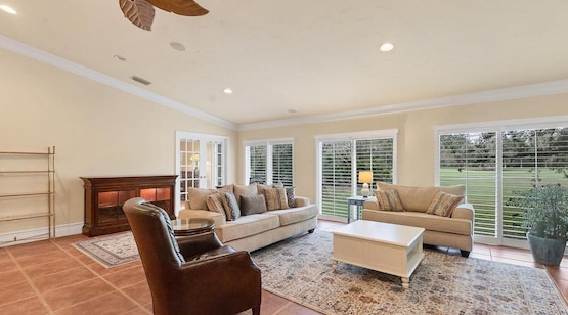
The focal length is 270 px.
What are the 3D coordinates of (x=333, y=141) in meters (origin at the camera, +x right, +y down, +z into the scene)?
(1.10, -0.35, 6.02)

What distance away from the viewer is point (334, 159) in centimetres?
601

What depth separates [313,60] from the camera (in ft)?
12.6

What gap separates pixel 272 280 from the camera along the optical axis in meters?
2.96

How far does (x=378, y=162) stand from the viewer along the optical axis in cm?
544

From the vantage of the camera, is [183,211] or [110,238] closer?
[183,211]

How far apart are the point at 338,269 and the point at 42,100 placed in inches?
214

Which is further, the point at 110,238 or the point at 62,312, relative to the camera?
the point at 110,238

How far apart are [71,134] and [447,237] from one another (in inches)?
252

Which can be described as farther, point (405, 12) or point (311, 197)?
point (311, 197)

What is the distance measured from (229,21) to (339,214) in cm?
433

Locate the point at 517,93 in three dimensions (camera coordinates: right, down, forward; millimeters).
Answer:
(3539, -966, 4067)

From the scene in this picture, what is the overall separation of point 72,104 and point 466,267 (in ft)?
21.9

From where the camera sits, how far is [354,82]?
4.36 metres

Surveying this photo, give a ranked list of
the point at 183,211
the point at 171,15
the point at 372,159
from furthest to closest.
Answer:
the point at 372,159, the point at 183,211, the point at 171,15

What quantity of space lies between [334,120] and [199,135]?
339 cm

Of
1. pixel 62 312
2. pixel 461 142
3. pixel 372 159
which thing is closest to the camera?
pixel 62 312

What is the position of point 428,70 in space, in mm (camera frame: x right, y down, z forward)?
(2014, -1216, 3755)

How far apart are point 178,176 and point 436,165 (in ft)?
17.0

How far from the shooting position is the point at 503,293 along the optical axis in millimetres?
2623

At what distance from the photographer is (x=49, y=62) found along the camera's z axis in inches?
182

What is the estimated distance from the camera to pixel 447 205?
391 centimetres

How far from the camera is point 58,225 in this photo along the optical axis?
4722 mm
